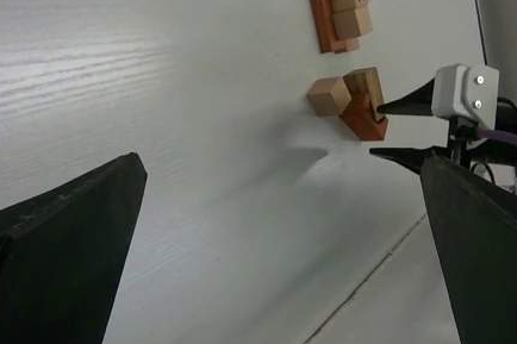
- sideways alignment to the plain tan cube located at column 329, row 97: 37 millimeters right.
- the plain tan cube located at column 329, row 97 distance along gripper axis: 232 millimeters.
